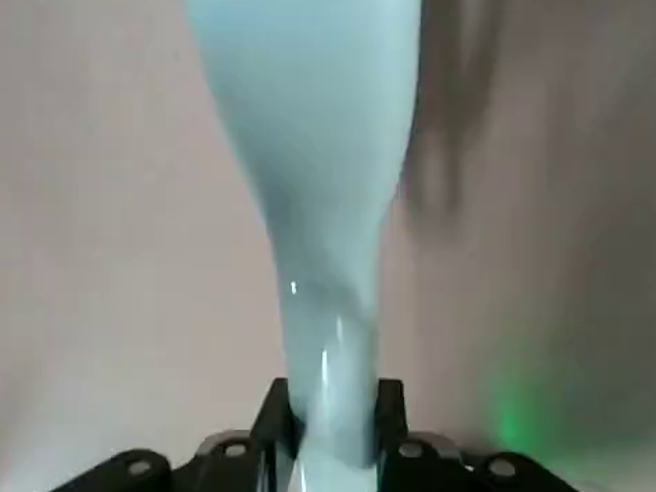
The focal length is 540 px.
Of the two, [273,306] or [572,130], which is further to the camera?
[273,306]

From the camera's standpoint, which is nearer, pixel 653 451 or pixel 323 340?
pixel 323 340

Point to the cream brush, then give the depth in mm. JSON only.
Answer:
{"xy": [298, 100], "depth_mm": 96}

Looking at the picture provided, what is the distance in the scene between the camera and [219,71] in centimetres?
9.5

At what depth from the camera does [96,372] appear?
39.5 cm

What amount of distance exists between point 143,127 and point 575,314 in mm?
234

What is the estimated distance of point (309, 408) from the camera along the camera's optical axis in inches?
5.19

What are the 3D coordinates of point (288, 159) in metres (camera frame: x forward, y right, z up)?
(0.103, -0.007, 0.017)

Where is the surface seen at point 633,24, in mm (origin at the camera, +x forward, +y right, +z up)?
(162, 97, 71)

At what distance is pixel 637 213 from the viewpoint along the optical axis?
22.2 centimetres

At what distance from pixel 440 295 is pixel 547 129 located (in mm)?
114

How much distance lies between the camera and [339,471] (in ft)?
0.456

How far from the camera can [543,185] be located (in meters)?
0.217

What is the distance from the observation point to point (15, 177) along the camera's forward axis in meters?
0.250

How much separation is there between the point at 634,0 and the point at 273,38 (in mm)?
130

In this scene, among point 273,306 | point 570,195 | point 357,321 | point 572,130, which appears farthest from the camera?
point 273,306

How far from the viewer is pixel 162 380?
39.5 centimetres

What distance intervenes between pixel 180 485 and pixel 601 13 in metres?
0.175
